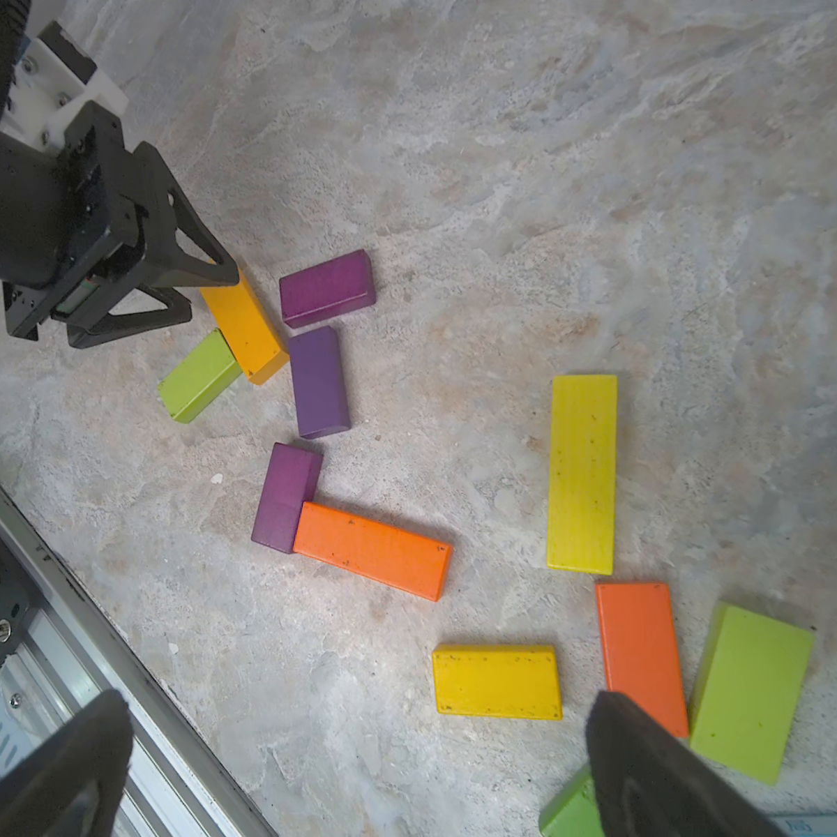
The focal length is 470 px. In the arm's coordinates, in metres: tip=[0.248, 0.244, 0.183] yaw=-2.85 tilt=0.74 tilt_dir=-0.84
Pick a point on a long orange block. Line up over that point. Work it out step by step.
Long orange block: pixel (373, 550)
Going straight down, the gripper lands at: (477, 605)
Error right in the picture ~ -0.055 m
Error up in the picture ~ 0.027 m
Picture right, in the arm's axes = (cos(yaw), sin(yaw)) = (cos(-2.85), sin(-2.85)) = (-0.958, -0.287)
Picture up, in the arm's axes = (-sin(yaw), cos(yaw)) = (0.287, -0.958)
Move = error right * picture right + error up * picture up = -0.055 * (-0.958, -0.287) + 0.027 * (0.287, -0.958) = (0.060, -0.010) m
New position = tip + move = (0.248, 0.244) + (0.060, -0.010) = (0.308, 0.234) m
Distance to move = sqrt(0.060**2 + (-0.010)**2) = 0.061 m
Lined up already (within 0.02 m)? 0.061 >= 0.02, so no
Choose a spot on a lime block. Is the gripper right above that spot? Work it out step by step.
Lime block: pixel (753, 688)
Going straight down, the gripper lands at: (477, 605)
Error right in the picture ~ 0.115 m
Error up in the picture ~ -0.024 m
Picture right, in the arm's axes = (cos(yaw), sin(yaw)) = (cos(-2.85), sin(-2.85)) = (-0.958, -0.287)
Picture up, in the arm's axes = (-sin(yaw), cos(yaw)) = (0.287, -0.958)
Move = error right * picture right + error up * picture up = 0.115 * (-0.958, -0.287) + (-0.024) * (0.287, -0.958) = (-0.117, -0.010) m
New position = tip + move = (0.248, 0.244) + (-0.117, -0.010) = (0.131, 0.234) m
Distance to move = sqrt((-0.117)**2 + (-0.010)**2) = 0.117 m
Lined up (within 0.02 m)? 0.117 >= 0.02, so no
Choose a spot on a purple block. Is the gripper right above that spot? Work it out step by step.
Purple block: pixel (284, 495)
Going straight down, the gripper lands at: (477, 605)
Error right in the picture ~ -0.112 m
Error up in the picture ~ 0.058 m
Picture right, in the arm's axes = (cos(yaw), sin(yaw)) = (cos(-2.85), sin(-2.85)) = (-0.958, -0.287)
Picture up, in the arm's axes = (-sin(yaw), cos(yaw)) = (0.287, -0.958)
Move = error right * picture right + error up * picture up = -0.112 * (-0.958, -0.287) + 0.058 * (0.287, -0.958) = (0.124, -0.023) m
New position = tip + move = (0.248, 0.244) + (0.124, -0.023) = (0.372, 0.221) m
Distance to move = sqrt(0.124**2 + (-0.023)**2) = 0.126 m
Lined up (within 0.02 m)? 0.126 >= 0.02, so no
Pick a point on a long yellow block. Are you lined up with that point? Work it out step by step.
Long yellow block: pixel (583, 471)
Going straight down, the gripper lands at: (477, 605)
Error right in the picture ~ 0.056 m
Error up in the picture ~ 0.064 m
Picture right, in the arm's axes = (cos(yaw), sin(yaw)) = (cos(-2.85), sin(-2.85)) = (-0.958, -0.287)
Picture up, in the arm's axes = (-sin(yaw), cos(yaw)) = (0.287, -0.958)
Move = error right * picture right + error up * picture up = 0.056 * (-0.958, -0.287) + 0.064 * (0.287, -0.958) = (-0.035, -0.077) m
New position = tip + move = (0.248, 0.244) + (-0.035, -0.077) = (0.213, 0.167) m
Distance to move = sqrt((-0.035)**2 + (-0.077)**2) = 0.085 m
Lined up (within 0.02 m)? 0.085 >= 0.02, so no
